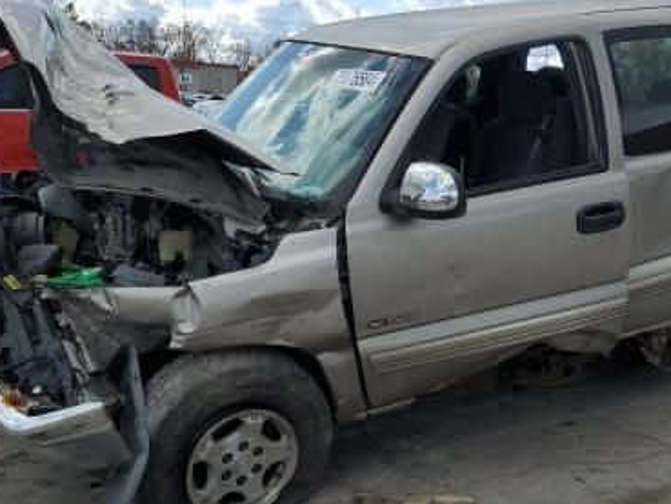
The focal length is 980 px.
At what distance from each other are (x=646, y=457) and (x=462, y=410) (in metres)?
1.01

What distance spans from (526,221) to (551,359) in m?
1.01

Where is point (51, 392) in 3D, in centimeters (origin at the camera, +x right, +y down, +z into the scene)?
(-102, 51, 355)

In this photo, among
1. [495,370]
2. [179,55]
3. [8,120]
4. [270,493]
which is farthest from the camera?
[179,55]

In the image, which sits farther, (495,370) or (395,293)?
(495,370)

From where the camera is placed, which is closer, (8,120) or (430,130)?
(430,130)

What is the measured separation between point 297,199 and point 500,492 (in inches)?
61.9

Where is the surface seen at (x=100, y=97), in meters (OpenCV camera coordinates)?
(-0.87, -0.58, 3.71)

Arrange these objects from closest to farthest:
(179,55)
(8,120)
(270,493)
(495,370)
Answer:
(270,493) → (495,370) → (8,120) → (179,55)

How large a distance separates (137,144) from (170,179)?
0.57 ft

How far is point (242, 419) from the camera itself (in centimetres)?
377

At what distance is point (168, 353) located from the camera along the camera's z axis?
12.6 ft

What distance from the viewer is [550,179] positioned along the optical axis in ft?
14.1

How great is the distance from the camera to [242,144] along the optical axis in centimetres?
372

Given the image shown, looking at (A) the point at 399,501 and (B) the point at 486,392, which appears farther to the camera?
(B) the point at 486,392

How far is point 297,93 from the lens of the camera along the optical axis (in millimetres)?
4653

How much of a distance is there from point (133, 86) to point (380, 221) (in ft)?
3.57

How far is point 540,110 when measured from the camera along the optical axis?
4562 millimetres

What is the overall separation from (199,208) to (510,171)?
1.49 m

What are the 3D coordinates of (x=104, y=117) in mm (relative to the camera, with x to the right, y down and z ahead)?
(-839, -488, 3609)

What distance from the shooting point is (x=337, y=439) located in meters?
4.80

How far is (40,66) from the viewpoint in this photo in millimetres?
3584

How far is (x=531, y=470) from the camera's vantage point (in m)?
4.50
